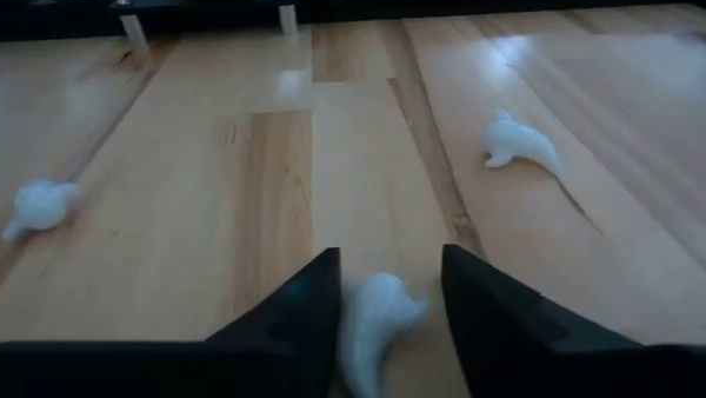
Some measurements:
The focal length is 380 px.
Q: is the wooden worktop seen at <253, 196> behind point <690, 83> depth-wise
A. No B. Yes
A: A. No
